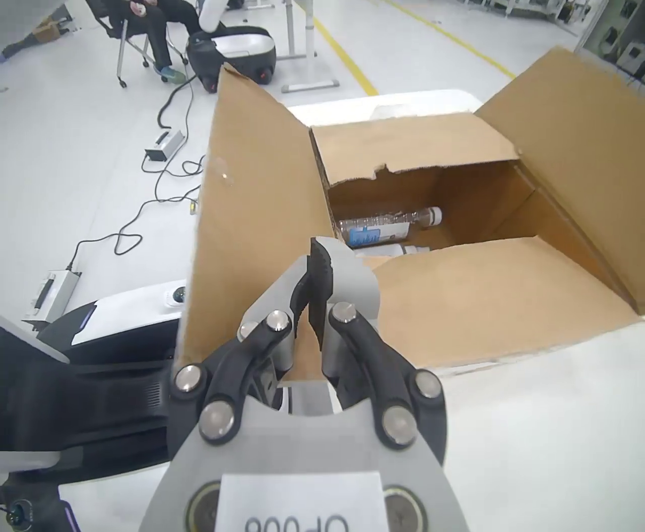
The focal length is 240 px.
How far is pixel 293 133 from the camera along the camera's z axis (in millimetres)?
265

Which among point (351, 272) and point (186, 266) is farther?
point (186, 266)

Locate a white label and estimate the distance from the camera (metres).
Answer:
(300, 502), 0.045 metres

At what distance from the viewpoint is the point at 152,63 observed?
7.241 feet

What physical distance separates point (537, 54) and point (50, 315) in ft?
15.023

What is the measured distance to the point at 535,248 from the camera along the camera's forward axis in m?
0.233

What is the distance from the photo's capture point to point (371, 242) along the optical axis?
0.361 m

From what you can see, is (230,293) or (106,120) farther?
(106,120)

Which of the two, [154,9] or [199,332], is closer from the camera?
[199,332]

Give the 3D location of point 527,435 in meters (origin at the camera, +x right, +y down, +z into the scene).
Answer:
(0.259, 0.203, 0.259)

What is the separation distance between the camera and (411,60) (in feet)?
7.114

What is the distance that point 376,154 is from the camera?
26.2 cm

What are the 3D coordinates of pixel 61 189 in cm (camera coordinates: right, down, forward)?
(-148.1, -44.2, 137.3)

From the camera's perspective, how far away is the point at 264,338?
81mm

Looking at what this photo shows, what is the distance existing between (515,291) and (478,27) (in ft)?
14.270

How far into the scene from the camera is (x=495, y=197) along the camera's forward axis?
0.297 m

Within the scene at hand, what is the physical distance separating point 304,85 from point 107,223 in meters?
1.761

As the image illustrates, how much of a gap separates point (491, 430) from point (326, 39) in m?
3.483
